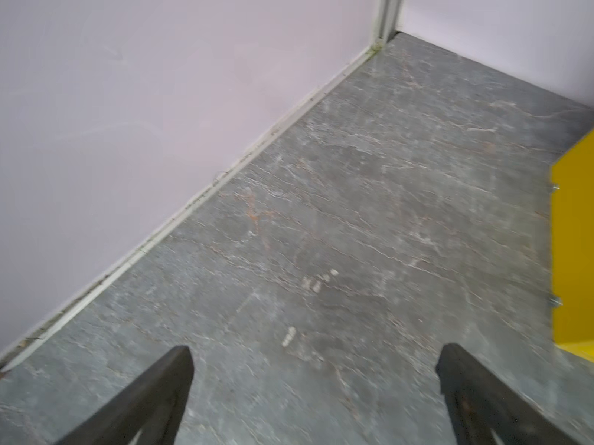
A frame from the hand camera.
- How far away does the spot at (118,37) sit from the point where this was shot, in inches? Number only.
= 8.3
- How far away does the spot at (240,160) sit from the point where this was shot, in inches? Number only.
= 13.8
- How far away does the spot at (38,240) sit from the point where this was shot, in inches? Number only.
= 9.7
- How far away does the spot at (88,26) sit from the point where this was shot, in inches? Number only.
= 7.7
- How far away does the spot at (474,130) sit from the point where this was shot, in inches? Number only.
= 12.7
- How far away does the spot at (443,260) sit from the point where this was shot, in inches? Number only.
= 9.7
